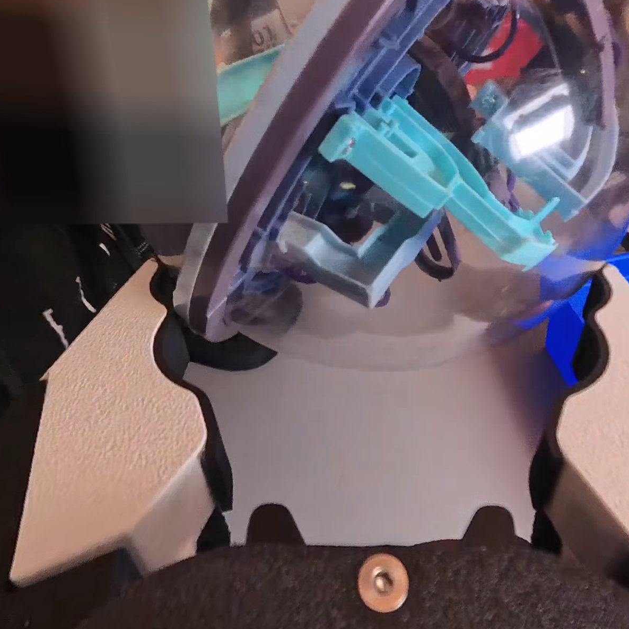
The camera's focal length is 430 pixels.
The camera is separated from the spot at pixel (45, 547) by 6.5 cm.
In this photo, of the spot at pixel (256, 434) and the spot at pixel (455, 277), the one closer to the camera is the spot at pixel (455, 277).
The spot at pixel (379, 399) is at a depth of 41.3 cm.
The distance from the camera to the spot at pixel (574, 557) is 6.7 cm.
